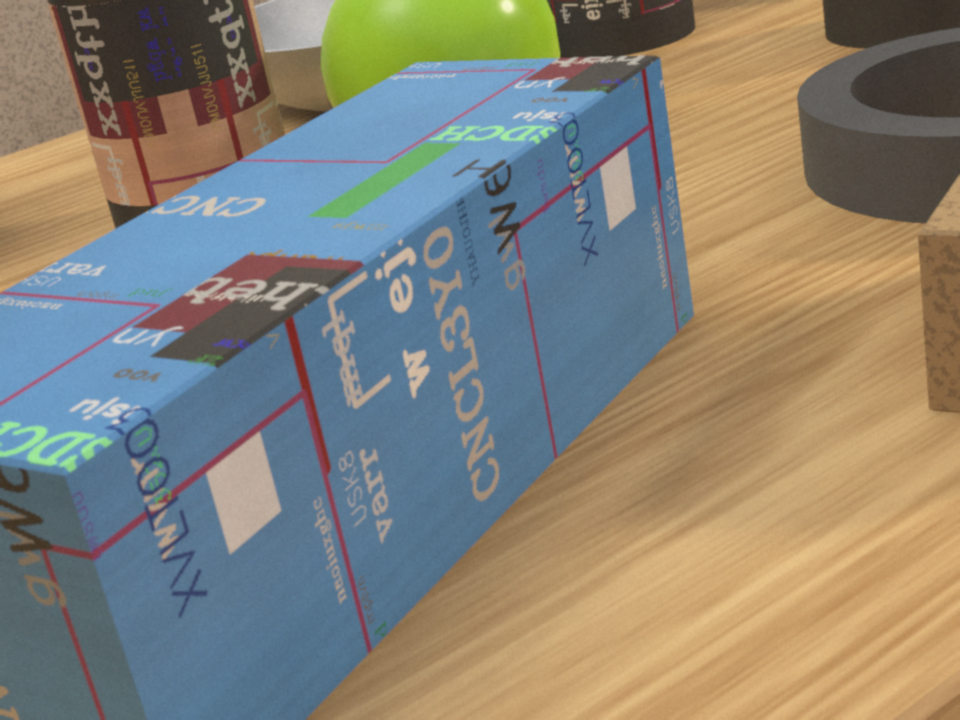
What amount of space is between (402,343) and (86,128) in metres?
0.262

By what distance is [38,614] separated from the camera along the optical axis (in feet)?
0.735

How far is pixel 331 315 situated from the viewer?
250 mm

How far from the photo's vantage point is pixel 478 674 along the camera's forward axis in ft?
0.844

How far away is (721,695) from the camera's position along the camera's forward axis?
24.1cm

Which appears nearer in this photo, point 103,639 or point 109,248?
point 103,639

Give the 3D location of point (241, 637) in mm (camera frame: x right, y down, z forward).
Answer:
(-37, 43, 238)

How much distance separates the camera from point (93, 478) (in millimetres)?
209

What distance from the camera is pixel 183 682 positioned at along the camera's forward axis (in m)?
0.227

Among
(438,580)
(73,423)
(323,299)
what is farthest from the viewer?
(438,580)

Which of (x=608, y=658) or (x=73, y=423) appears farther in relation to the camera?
(x=608, y=658)

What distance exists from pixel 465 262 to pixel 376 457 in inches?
1.68

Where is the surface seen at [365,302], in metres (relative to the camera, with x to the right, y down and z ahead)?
(-0.019, -0.010, 0.258)

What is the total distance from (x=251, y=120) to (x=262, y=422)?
0.878 ft

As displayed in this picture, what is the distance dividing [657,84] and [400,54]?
0.145 meters

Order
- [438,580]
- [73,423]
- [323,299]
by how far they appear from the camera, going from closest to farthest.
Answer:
[73,423] → [323,299] → [438,580]

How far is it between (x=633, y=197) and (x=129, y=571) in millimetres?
163

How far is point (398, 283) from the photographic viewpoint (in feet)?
0.871

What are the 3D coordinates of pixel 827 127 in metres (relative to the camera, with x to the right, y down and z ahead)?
(0.094, -0.063, 0.412)

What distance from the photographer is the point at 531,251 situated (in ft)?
0.994

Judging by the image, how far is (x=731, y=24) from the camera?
62.5 centimetres

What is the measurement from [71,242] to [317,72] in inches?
4.64
